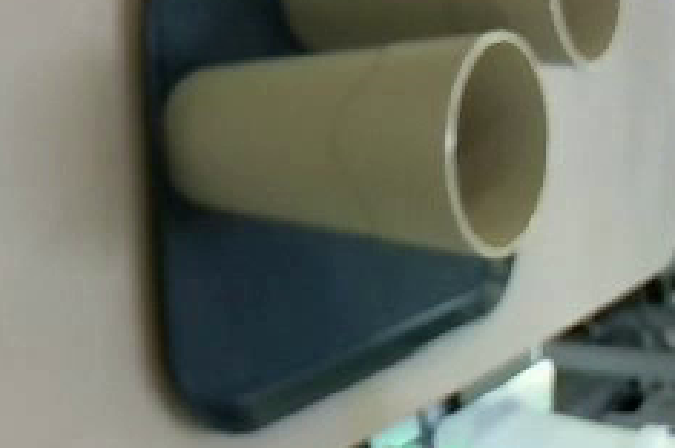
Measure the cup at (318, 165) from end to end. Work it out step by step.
Real span: about 16.3 cm
Endpoints: (175, 183), (543, 138)
Span in the image = sqrt((543 - 175)^2 + (183 - 138)^2) = 371 px
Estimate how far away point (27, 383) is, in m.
0.420
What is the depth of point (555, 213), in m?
0.808
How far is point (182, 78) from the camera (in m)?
0.483
